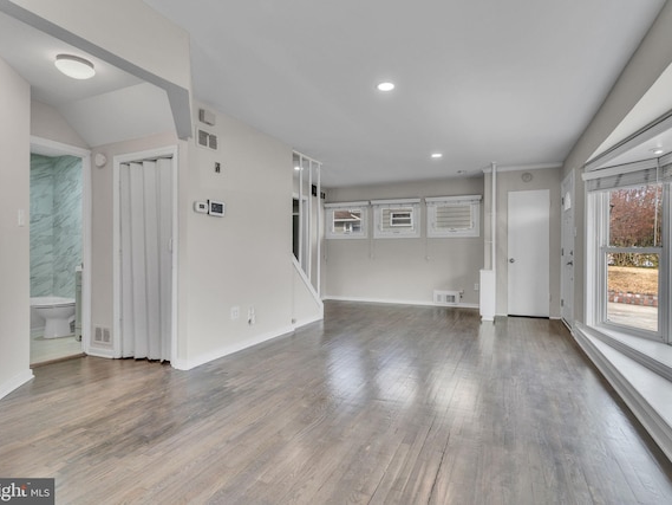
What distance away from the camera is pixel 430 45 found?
7.58 feet

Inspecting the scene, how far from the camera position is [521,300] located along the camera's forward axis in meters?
5.69

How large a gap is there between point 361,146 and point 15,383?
410cm

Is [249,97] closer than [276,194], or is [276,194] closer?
[249,97]

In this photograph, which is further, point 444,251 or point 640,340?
point 444,251

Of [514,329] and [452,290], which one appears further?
[452,290]

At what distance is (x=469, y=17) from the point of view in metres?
2.01

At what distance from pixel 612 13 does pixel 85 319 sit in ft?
16.0

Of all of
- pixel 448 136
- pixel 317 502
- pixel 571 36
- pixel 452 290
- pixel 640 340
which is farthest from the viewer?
pixel 452 290

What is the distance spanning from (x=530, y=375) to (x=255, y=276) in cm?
289

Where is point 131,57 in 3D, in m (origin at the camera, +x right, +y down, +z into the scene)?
(-1.11, -1.07, 2.00)

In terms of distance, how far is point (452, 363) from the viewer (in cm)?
331

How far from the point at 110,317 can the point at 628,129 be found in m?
4.92

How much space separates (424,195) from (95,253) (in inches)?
214

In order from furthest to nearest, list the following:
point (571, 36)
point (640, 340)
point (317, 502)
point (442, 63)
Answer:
point (640, 340)
point (442, 63)
point (571, 36)
point (317, 502)

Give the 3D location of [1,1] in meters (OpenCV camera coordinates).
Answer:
(-1.33, -1.00, 1.47)

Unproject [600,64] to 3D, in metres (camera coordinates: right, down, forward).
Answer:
(1.90, -1.34, 2.46)

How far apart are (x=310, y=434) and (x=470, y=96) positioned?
294 cm

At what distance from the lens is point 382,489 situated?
5.14 ft

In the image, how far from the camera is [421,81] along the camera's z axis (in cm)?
281

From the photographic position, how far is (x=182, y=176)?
3.20 metres

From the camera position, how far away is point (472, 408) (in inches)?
92.6

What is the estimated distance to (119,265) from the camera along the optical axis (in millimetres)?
3588
